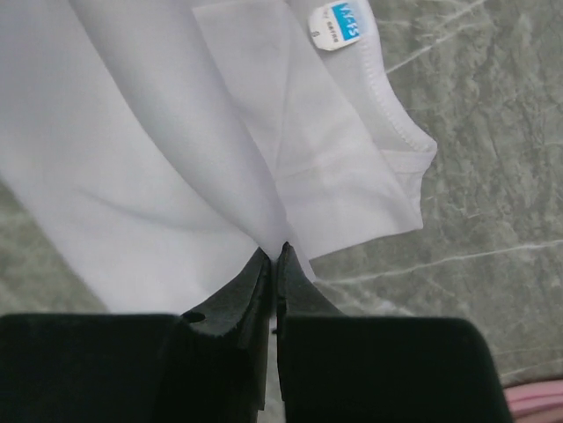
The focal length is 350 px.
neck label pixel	column 338, row 24
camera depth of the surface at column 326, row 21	20 cm
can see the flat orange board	false
